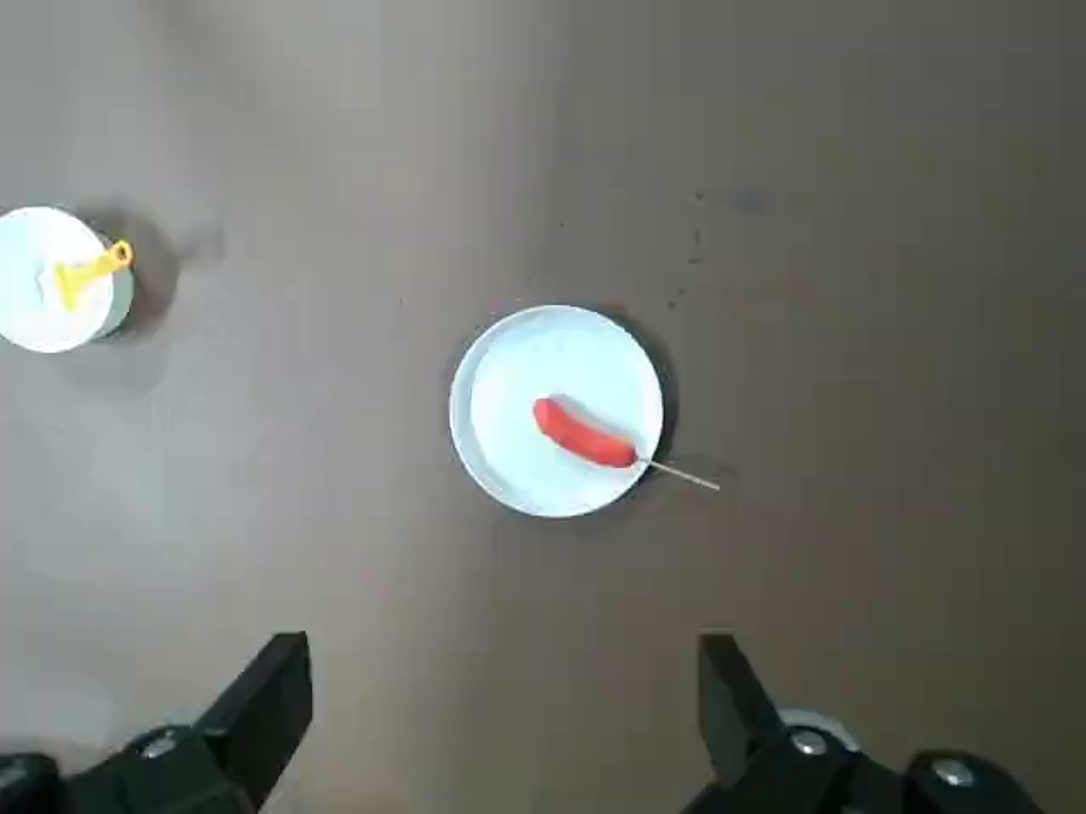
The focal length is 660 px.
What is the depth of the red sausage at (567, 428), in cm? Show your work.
True size ~ 9.5 cm
Edges: (533, 409), (631, 464)
Size in pixels = sqrt((631 - 533)**2 + (464 - 409)**2) = 112 px
Depth = focal length * true size / size in pixels = 660 * 9.5 / 112 = 56.0 cm
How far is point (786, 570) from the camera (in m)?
0.596
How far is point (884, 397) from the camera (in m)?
0.577
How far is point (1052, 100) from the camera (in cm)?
54.6
